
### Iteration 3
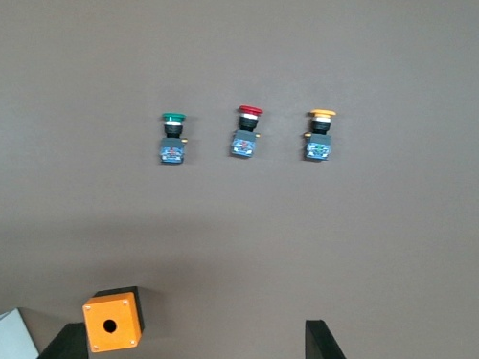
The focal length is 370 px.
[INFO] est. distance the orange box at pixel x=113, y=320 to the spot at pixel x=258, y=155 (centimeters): 34.9
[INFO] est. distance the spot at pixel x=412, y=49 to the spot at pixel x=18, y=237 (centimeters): 72.5
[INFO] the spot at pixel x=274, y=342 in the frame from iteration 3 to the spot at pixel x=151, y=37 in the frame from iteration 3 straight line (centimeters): 55.5

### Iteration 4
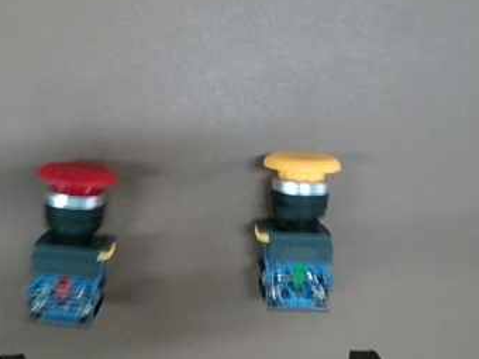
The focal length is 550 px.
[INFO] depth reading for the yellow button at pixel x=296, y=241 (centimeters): 28.2

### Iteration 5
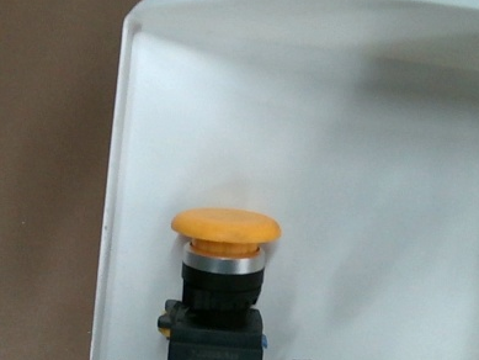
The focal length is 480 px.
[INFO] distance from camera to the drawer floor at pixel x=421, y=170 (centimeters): 20.6

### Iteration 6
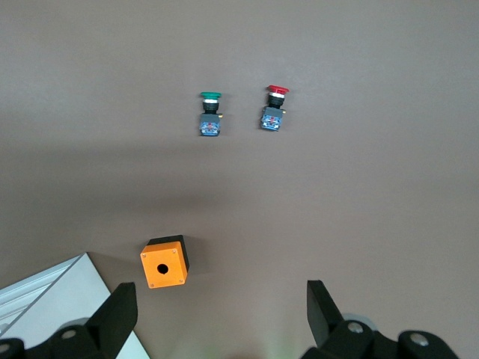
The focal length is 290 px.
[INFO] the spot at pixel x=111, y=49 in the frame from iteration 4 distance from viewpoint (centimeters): 28.6
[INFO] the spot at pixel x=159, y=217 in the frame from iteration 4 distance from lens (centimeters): 30.1
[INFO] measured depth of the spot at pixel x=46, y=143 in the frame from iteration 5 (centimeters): 40.5
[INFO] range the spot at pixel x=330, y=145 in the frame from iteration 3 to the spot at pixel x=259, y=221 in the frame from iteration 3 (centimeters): 17.2
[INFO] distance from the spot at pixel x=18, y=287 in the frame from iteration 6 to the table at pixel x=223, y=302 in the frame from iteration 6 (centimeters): 42.8
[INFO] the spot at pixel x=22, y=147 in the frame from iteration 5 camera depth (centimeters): 40.4
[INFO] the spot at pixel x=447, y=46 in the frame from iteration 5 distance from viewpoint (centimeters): 16.1
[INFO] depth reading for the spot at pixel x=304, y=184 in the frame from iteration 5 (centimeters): 20.9
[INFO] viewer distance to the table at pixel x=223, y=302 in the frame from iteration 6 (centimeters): 65.7
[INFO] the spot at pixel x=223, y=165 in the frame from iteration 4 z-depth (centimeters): 30.0
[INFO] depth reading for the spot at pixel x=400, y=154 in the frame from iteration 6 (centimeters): 57.3
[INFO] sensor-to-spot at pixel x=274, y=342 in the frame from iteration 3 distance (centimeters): 63.7
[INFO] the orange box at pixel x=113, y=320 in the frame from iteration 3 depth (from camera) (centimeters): 56.1
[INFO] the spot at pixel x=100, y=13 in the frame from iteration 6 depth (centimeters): 50.7
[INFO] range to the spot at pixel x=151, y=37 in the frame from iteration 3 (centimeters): 59.8
